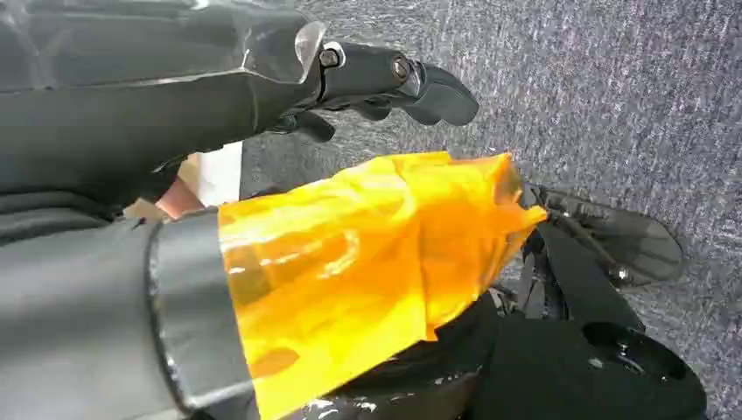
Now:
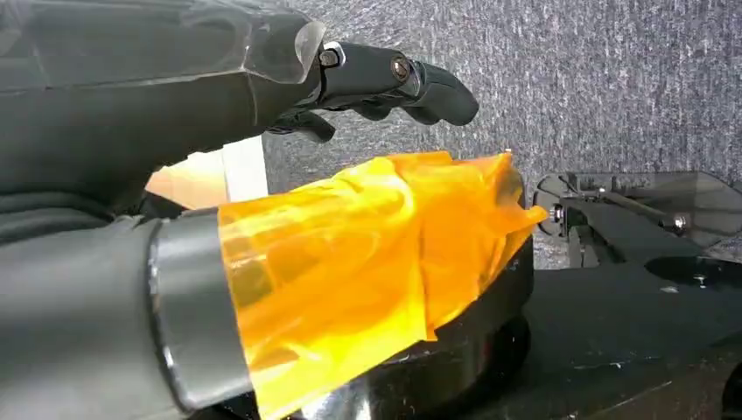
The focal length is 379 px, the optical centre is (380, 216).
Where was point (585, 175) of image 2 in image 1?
[556, 194]
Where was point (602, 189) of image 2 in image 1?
[566, 213]
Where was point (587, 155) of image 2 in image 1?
[562, 175]
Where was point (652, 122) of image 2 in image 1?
[628, 161]
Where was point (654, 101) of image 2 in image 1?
[636, 142]
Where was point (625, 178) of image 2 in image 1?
[589, 206]
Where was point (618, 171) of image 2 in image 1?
[585, 197]
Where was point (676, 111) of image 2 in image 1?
[652, 157]
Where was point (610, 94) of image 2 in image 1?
[600, 124]
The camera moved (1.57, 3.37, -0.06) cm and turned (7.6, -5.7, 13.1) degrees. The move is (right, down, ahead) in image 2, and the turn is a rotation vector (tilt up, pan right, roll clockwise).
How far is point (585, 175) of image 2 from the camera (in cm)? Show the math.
Same point in image 1: (556, 194)
Lens distortion: small
With the camera's turn undone = (556, 194) rotated by (-7.6, 5.7, -13.1) degrees = (598, 198)
Parallax in y = 198 - 175 = 23 px
Pixels from centre = 198 - 216 = -18 px
Depth = (focal length * move down - pixels from centre * move ahead) / parallax = (379 * 3.37 - (-18) * (-0.06)) / 23 = (1277.23 - 1.08) / 23 = 1276.15 / 23 = 55.5 cm
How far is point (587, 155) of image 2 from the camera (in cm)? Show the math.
Same point in image 1: (562, 175)
Lens distortion: small
With the camera's turn undone = (562, 175) rotated by (-7.6, 5.7, -13.1) degrees = (599, 178)
Parallax in y = 178 - 155 = 23 px
Pixels from centre = 178 - 216 = -38 px
Depth = (focal length * move down - pixels from centre * move ahead) / parallax = (379 * 3.37 - (-38) * (-0.06)) / 23 = (1277.23 - 2.28) / 23 = 1274.95 / 23 = 55.4 cm
